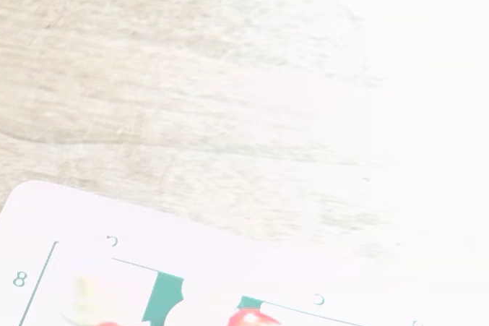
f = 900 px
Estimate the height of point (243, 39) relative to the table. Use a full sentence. Relative to the table, the height of point (243, 39) is 0.000 meters.
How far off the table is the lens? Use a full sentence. The lens's height over the table is 0.270 meters.
